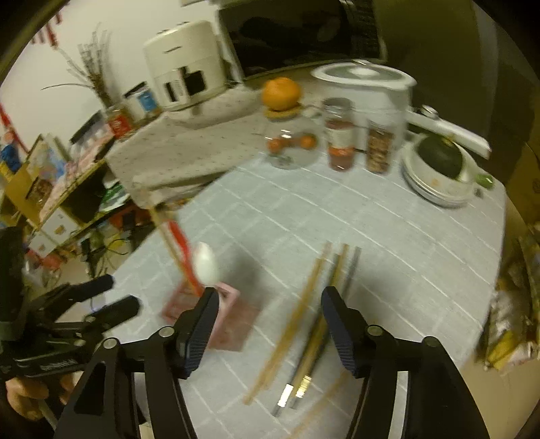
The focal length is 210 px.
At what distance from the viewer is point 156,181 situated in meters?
0.68

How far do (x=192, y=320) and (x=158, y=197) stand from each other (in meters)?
0.79

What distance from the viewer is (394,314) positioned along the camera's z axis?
238 millimetres

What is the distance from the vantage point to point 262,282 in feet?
1.04

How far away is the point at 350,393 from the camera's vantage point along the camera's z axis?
196 millimetres

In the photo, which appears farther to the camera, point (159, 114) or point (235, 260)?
point (159, 114)

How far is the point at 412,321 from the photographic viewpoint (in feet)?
0.73

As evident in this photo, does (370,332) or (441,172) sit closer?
(370,332)

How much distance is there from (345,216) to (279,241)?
0.12 m

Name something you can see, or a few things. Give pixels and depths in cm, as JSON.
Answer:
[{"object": "holder", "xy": [181, 304], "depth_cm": 23.6}, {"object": "loose chopsticks", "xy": [292, 326], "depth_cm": 26.7}]

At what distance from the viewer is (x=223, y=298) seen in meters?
0.21

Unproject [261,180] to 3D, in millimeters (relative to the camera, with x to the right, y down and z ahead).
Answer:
(-22, -127, 452)

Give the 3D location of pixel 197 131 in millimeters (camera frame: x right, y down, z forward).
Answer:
(-244, -352, 594)

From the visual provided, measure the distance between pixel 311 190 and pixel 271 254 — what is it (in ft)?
0.50

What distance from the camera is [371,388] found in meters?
0.05

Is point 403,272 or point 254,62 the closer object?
point 403,272

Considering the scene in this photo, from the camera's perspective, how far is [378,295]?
0.26 metres

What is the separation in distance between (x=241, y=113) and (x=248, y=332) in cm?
61.0
